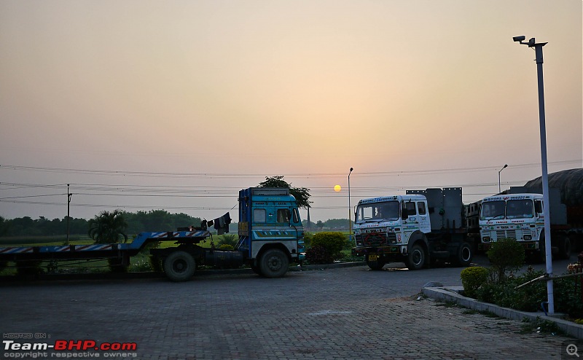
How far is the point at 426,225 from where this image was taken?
24.8m

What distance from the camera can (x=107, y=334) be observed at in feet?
32.2

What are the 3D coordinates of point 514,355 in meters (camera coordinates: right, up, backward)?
(3.00, -2.36, -7.93)

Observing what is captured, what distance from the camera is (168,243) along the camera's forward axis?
21.5 meters

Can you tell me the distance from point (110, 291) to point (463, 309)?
1032 centimetres

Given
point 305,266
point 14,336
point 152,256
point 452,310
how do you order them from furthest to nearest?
point 305,266 > point 152,256 > point 452,310 > point 14,336

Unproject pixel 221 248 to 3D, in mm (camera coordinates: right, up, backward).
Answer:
(-2627, -2599, -22250)

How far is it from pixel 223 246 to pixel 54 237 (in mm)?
10926

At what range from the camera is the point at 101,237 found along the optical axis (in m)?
34.0

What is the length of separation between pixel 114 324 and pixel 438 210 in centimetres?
1807

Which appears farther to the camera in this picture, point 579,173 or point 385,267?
point 579,173

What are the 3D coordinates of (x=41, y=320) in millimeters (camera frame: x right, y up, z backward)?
(-4840, -2720, -11430)

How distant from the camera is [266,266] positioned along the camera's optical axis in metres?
21.9

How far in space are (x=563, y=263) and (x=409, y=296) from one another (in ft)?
48.7

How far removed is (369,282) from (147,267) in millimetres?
9896

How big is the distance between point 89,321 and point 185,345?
347 cm

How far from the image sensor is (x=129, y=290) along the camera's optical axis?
1780cm

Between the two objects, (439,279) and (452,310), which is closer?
(452,310)

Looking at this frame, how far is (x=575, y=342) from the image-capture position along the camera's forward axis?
8.52 meters

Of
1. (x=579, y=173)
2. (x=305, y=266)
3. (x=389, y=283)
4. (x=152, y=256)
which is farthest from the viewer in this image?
(x=579, y=173)

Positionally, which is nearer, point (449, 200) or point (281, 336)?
point (281, 336)

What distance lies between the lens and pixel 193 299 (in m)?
15.3

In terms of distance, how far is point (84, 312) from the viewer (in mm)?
12766
